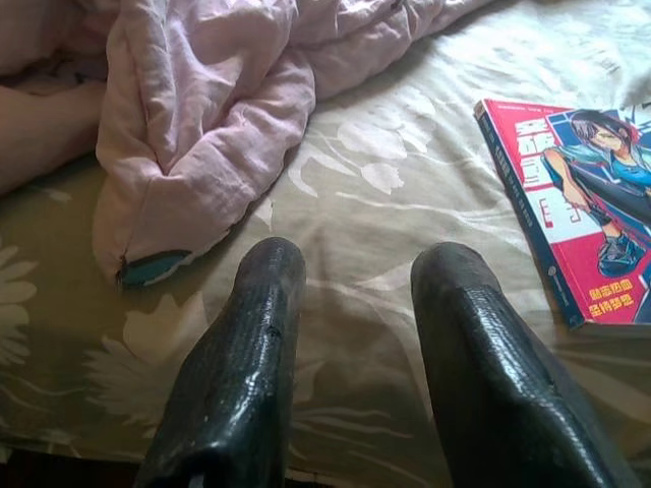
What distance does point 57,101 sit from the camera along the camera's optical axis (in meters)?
0.227

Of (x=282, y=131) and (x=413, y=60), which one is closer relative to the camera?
(x=282, y=131)

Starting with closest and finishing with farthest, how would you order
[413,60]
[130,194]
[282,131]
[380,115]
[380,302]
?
[130,194] < [380,302] < [282,131] < [380,115] < [413,60]

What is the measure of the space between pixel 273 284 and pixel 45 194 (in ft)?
0.704

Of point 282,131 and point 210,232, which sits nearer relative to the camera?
point 210,232

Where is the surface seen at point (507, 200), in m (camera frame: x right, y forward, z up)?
(0.119, 0.268, 0.030)

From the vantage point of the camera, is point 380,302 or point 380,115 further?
point 380,115

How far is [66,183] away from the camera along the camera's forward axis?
0.233 metres

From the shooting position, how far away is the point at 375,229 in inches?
9.56

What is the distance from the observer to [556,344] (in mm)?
215

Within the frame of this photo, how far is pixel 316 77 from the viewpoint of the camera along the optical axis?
0.299m

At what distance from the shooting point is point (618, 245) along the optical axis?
0.235 m

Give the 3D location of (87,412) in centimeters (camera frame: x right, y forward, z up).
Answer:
(-16.5, 28.3, -11.5)

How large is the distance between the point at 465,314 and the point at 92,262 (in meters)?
0.214

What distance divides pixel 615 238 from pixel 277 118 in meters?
0.216

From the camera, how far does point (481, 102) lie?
1.073 ft

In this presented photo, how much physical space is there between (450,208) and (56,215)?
231mm

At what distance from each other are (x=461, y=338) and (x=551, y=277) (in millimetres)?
188

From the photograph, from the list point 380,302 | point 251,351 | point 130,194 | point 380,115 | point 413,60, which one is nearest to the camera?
point 251,351

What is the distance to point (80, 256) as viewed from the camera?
0.221 metres

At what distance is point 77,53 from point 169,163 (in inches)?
4.02

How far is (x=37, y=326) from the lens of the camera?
220 millimetres

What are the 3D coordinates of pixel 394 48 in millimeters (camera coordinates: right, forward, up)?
(56, 335, 163)
